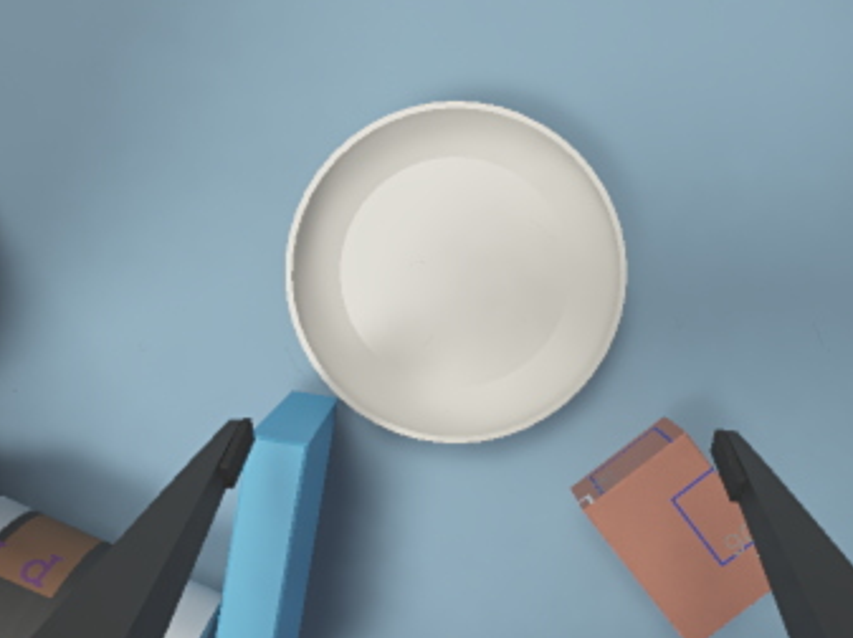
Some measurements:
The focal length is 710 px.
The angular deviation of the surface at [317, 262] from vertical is 48°.
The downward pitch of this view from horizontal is 84°.
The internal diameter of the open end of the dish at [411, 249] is 9.8 cm.
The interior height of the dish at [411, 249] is 1.5 cm.
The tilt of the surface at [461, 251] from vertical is 90°.
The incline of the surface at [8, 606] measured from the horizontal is 30°.
